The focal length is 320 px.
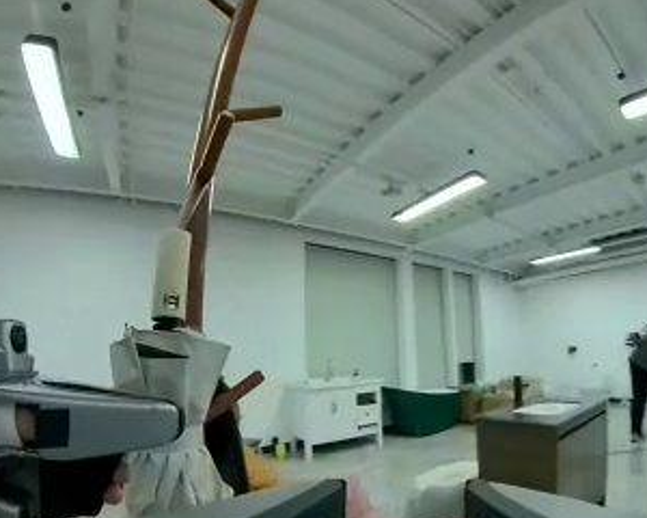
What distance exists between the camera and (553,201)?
3266 mm

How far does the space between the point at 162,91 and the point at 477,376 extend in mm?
4798

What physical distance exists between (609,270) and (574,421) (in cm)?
389.5

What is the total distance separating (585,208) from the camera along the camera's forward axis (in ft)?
10.744

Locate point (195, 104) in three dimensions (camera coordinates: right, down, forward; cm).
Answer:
(-96.1, -113.8, 239.3)

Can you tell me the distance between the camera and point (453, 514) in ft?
4.305

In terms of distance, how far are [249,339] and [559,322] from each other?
171.76 inches

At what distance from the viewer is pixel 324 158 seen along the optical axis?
10.097ft

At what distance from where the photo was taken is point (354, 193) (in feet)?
11.960

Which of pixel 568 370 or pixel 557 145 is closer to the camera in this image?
pixel 557 145

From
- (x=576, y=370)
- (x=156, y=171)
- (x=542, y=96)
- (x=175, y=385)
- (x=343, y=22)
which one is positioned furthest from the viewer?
(x=576, y=370)

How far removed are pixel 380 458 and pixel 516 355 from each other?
2.815 metres

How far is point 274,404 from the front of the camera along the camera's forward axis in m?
3.315

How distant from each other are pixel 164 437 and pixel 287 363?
3.525 m

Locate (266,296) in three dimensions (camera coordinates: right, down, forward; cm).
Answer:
(-63.6, 40.4, 366.4)

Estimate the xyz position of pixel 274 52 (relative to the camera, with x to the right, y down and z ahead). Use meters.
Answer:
(-0.335, -1.264, 1.957)

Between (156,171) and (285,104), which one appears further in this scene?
(156,171)

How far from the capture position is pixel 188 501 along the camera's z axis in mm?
222

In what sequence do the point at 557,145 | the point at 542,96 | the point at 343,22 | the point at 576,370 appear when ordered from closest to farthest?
the point at 343,22 → the point at 542,96 → the point at 557,145 → the point at 576,370

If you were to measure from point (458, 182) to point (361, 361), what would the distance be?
2.470 metres

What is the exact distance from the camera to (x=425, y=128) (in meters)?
2.523

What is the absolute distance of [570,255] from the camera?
3802 millimetres
